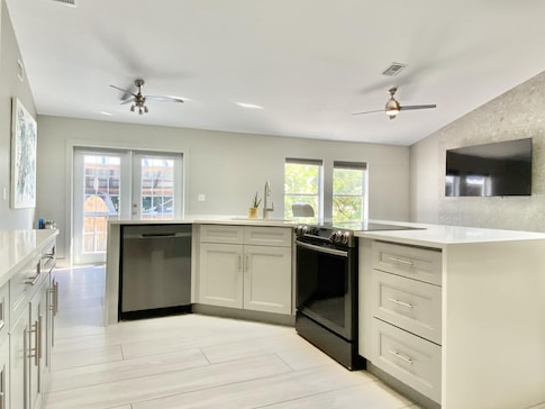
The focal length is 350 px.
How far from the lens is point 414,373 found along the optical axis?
1.81 metres

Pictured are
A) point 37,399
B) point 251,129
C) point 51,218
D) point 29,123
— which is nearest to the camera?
point 37,399

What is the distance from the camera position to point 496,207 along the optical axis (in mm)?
6177

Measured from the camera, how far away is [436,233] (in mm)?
2104

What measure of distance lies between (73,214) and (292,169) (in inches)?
155

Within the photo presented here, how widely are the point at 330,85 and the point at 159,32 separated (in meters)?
2.36

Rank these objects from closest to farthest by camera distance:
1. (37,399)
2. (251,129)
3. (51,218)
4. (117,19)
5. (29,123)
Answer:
(37,399) < (117,19) < (29,123) < (51,218) < (251,129)

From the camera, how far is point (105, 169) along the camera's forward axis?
5806mm

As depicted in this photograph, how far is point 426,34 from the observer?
12.3 feet

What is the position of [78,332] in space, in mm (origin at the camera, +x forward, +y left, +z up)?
(2760, 1531, -1003)

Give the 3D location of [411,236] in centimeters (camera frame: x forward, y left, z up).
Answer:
(189, -73, -17)

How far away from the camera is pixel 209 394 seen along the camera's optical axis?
1.90 meters

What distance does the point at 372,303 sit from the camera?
82.9 inches

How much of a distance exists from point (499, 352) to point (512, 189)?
5.00m

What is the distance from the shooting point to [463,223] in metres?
6.69

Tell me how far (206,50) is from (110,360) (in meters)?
3.12

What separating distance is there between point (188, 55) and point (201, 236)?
210cm

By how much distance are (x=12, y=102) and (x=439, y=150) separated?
6916mm

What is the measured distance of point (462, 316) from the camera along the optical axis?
1.64 m

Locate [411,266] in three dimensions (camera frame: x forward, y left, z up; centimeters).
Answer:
(184, -71, -32)

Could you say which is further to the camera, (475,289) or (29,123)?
(29,123)

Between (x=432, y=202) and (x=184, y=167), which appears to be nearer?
(x=184, y=167)
